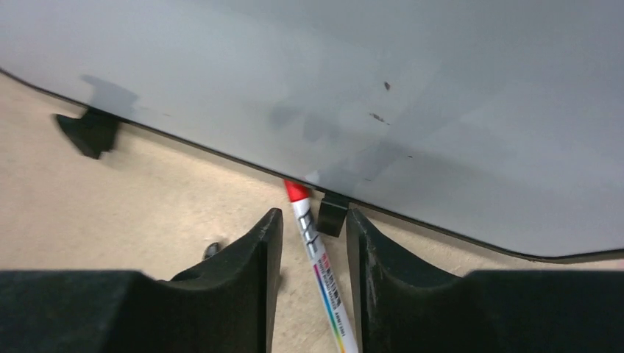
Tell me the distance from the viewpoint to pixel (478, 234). 0.139 metres
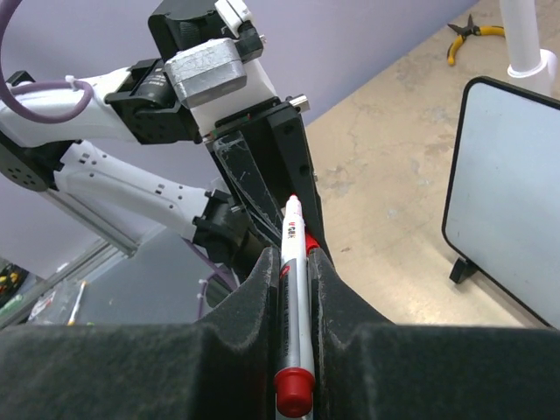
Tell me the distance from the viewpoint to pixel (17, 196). 0.885 metres
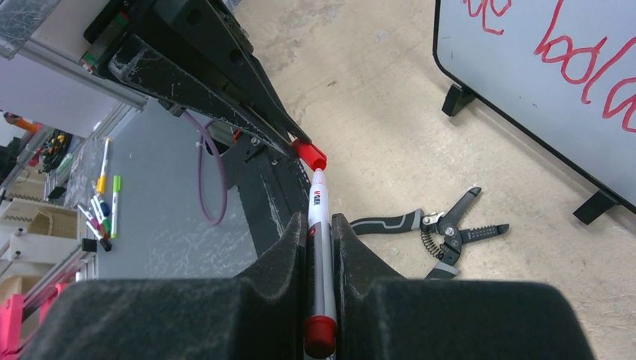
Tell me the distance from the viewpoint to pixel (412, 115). 0.368 metres
